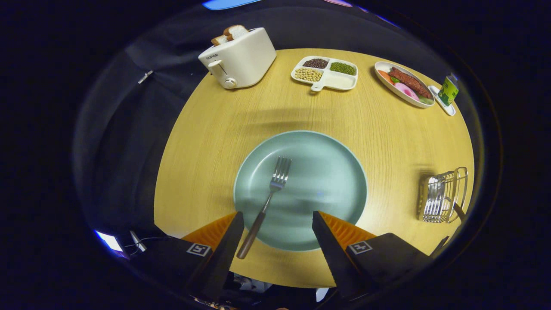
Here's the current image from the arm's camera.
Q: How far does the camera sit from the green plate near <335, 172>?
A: around 8.2 in
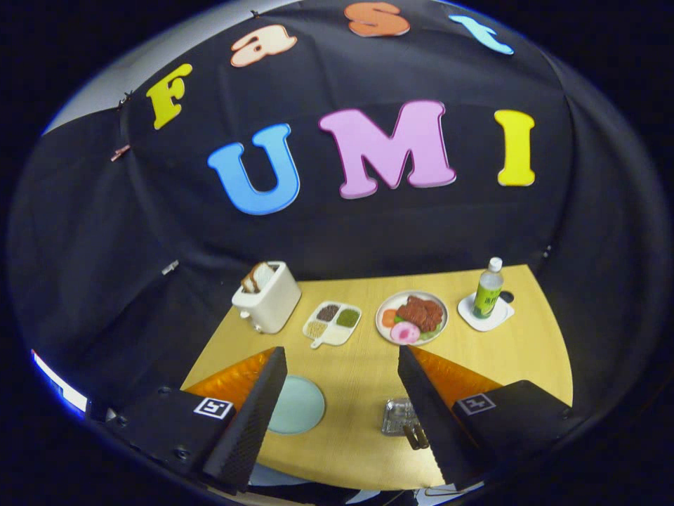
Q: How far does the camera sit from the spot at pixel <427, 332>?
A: around 20.8 in
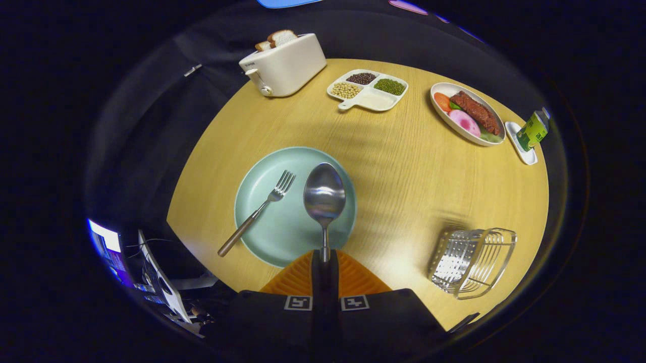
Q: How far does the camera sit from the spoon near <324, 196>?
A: around 6.2 in
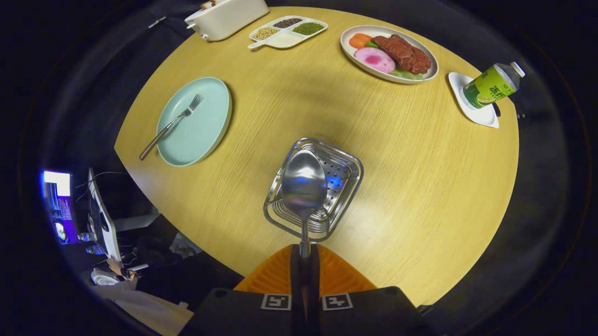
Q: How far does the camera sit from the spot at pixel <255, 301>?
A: around 2.2 in
